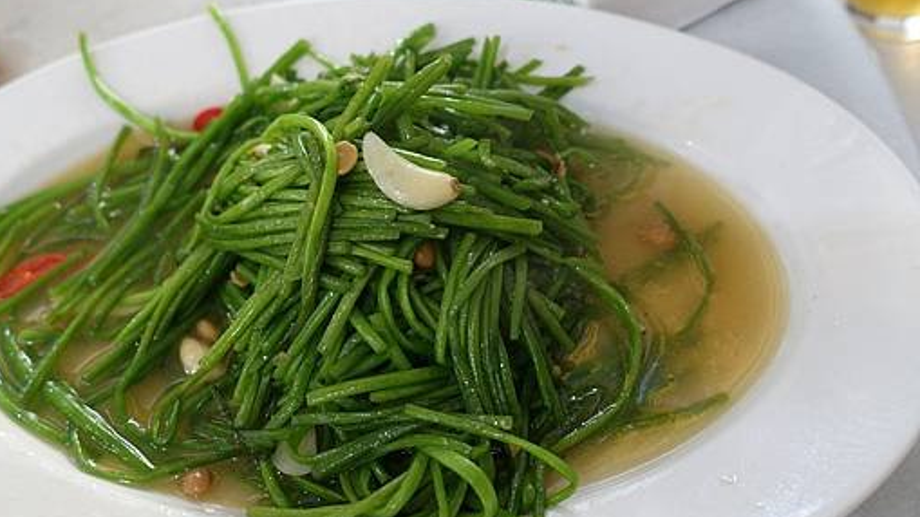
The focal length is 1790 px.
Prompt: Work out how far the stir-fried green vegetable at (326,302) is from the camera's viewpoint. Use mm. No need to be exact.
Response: 437 mm

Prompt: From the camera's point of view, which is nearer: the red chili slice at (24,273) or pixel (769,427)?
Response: Pixel (769,427)

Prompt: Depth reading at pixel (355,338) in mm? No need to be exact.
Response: 435 mm

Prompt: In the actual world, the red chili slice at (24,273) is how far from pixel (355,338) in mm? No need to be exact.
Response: 109 mm

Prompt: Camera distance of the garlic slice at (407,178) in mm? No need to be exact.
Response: 432 mm

